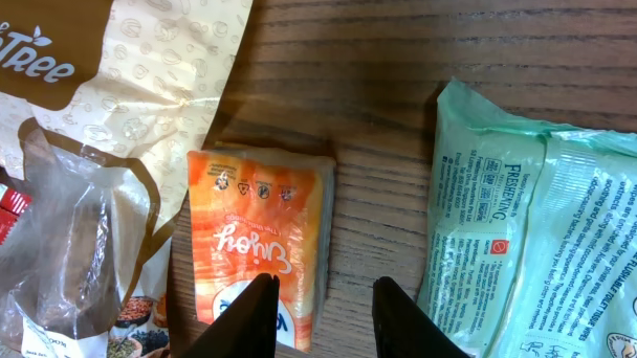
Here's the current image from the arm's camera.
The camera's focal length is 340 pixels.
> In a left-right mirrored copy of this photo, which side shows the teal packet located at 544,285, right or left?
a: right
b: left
b
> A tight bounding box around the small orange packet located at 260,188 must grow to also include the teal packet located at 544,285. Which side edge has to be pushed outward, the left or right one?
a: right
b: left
a
